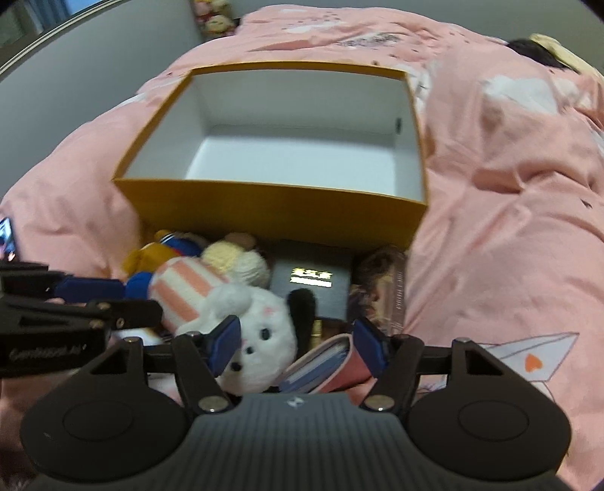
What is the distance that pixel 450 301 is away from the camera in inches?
7.90

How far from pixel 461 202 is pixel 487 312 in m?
0.154

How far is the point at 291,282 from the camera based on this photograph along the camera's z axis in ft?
0.862

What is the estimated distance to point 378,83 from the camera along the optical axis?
30.3 cm

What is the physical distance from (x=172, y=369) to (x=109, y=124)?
1.265ft

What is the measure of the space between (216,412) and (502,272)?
20.4cm

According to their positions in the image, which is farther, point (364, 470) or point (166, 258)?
point (166, 258)

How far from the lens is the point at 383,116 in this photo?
35.0 cm

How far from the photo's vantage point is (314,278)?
0.263 m

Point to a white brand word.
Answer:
(49,352)

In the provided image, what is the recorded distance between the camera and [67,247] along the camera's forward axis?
0.224 metres

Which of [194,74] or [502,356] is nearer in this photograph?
[502,356]

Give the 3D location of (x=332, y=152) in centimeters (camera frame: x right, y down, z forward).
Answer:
(4.5, -14.2, 37.1)

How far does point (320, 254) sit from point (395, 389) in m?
0.214

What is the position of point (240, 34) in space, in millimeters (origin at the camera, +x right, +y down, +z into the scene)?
(-210, -781, 754)

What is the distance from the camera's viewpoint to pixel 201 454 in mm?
39

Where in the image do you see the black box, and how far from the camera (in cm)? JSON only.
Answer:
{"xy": [315, 288], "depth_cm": 25.8}

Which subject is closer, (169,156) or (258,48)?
(169,156)

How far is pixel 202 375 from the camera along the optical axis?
6.7 centimetres
